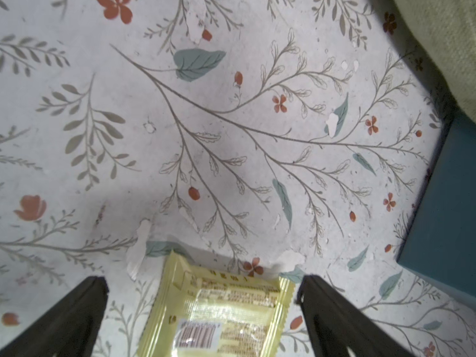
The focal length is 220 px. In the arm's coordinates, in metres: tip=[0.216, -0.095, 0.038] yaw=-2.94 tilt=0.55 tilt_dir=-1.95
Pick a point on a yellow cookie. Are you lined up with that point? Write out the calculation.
Yellow cookie: pixel (216, 315)
Spot straight below the gripper: (192, 257)
Error right in the image ≈ 0.009 m
Error up in the image ≈ -0.024 m
Image right, in the arm's axes = (cos(yaw), sin(yaw)) = (cos(-2.94), sin(-2.94)) = (-0.980, -0.200)
Image up, in the arm's axes = (-sin(yaw), cos(yaw)) = (0.200, -0.980)
Move = error right · image right + error up · image up = 0.009 · (-0.980, -0.200) + (-0.024) · (0.200, -0.980) = (-0.014, 0.022) m
New position = tip + move = (0.216, -0.095) + (-0.014, 0.022) = (0.202, -0.073) m
Distance to move = √((-0.014)² + 0.022²) = 0.026 m
Lined up (within 0.02 m)? 0.026 ≥ 0.02, so no
